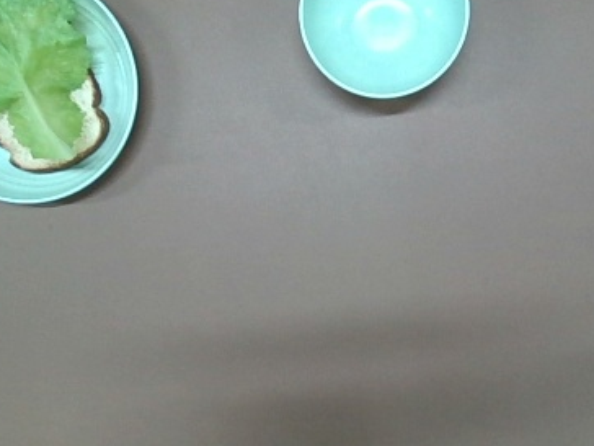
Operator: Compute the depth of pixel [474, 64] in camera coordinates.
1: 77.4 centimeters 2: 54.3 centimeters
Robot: 2
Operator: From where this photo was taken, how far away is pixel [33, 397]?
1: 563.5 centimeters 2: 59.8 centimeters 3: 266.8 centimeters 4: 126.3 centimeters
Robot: 2
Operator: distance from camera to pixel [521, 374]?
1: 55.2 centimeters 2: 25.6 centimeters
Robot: 1
